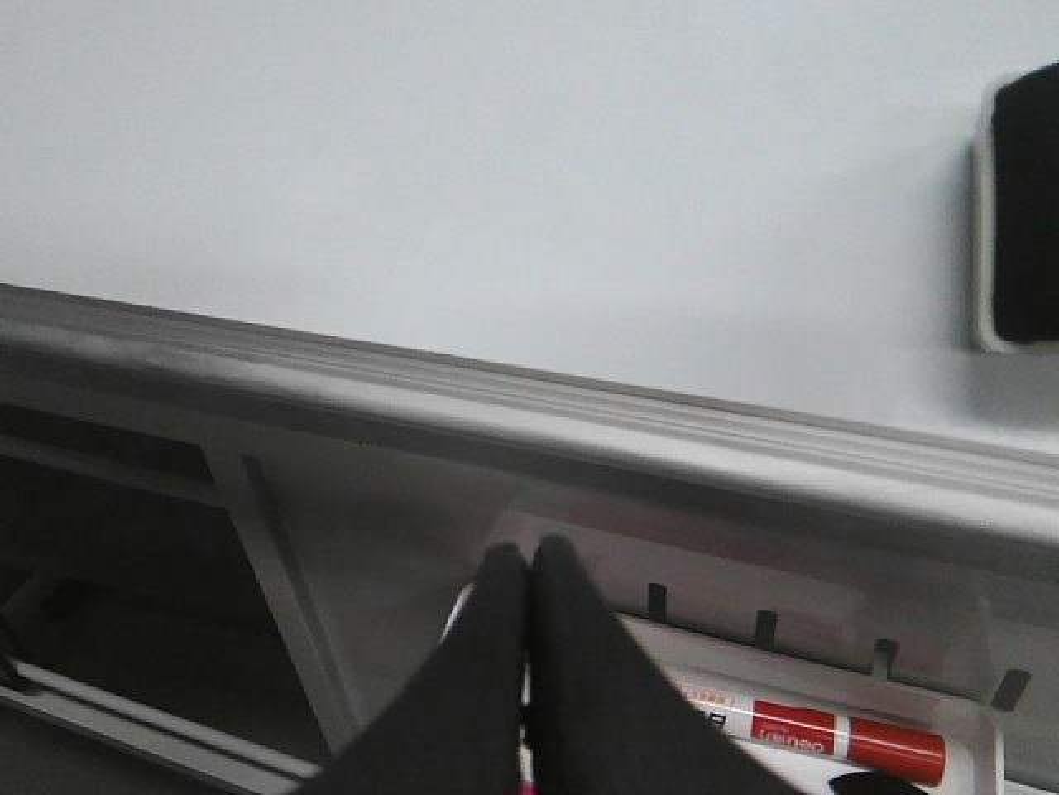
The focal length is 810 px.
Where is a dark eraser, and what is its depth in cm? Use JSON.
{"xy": [1026, 206], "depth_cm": 16.7}
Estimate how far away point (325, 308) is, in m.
0.236
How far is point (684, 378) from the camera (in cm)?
20.6
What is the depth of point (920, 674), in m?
0.283
